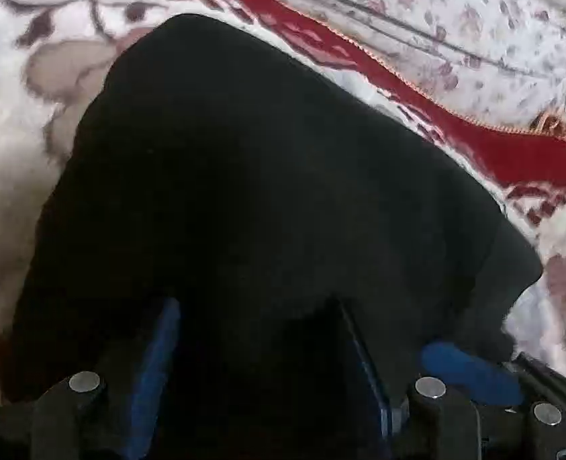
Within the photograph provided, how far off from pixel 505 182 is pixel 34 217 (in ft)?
1.947

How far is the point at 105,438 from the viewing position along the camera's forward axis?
0.206 ft

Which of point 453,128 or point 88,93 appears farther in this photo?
point 453,128

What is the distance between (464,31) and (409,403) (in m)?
0.546

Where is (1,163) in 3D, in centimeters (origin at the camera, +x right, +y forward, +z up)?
(-10.8, 13.1, 2.5)

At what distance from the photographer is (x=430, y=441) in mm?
69

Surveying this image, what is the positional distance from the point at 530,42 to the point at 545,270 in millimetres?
356

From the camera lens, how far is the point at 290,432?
116 mm

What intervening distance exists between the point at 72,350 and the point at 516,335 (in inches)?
13.41

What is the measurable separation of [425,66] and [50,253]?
1.682 feet

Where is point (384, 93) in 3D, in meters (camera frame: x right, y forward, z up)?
(0.106, 0.400, 0.139)

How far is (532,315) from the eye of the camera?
0.360 m

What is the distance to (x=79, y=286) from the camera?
0.110 meters

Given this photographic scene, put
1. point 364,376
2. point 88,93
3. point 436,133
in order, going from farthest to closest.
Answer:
point 436,133 → point 88,93 → point 364,376

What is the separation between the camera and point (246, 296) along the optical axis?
12.3cm

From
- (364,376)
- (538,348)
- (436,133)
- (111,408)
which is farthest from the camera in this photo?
(436,133)

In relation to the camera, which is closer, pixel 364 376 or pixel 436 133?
pixel 364 376

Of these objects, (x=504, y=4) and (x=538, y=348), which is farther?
(x=504, y=4)

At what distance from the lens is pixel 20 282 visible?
117 millimetres

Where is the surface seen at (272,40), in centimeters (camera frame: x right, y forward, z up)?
(-0.7, 30.5, 15.0)

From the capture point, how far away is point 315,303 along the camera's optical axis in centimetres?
13.0

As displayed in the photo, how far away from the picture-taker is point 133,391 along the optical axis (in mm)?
75
